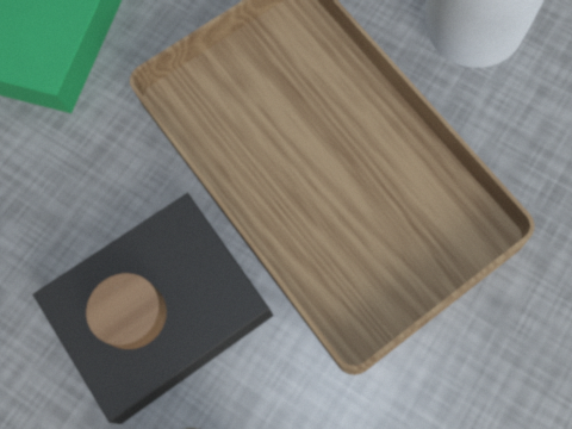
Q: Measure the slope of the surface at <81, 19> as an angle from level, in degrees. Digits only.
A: 1
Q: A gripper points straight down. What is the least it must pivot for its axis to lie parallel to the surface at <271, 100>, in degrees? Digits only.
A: 90
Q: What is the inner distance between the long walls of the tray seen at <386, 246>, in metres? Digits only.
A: 0.084
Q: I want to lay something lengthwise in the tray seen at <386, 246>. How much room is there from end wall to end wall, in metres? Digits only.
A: 0.142
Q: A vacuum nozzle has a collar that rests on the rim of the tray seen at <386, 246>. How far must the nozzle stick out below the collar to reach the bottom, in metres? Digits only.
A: 0.014
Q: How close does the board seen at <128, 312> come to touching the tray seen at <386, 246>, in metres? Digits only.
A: 0.006
